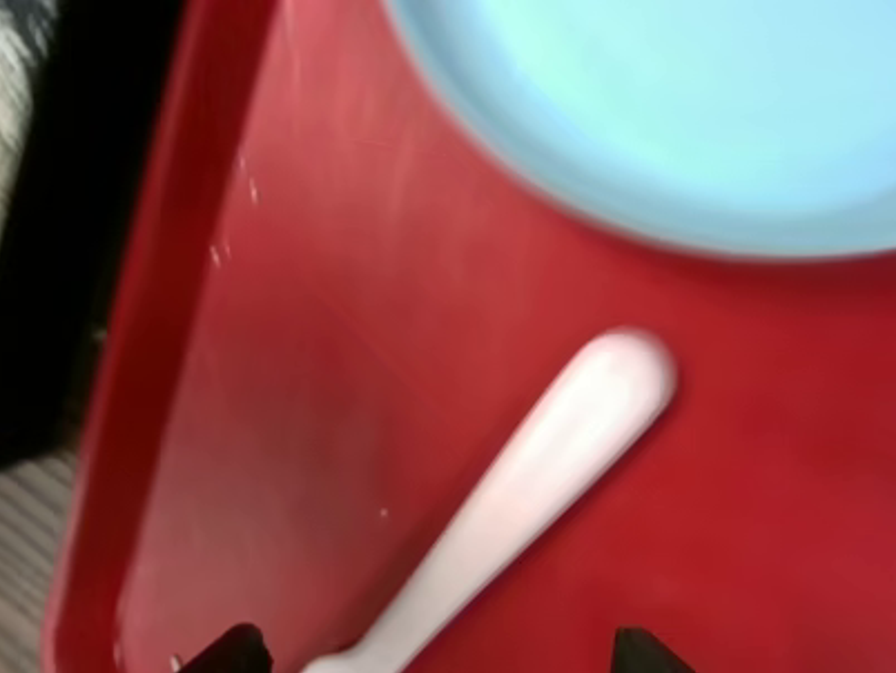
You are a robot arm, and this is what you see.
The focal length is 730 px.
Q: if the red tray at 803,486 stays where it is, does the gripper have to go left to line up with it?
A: no
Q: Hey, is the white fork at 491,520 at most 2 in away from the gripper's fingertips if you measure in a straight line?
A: no
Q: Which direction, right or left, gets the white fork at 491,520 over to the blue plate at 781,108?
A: right
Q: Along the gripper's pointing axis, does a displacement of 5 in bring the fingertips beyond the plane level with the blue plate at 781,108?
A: yes
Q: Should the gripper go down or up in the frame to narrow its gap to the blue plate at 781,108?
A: up
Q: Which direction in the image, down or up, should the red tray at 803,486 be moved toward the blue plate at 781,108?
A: up
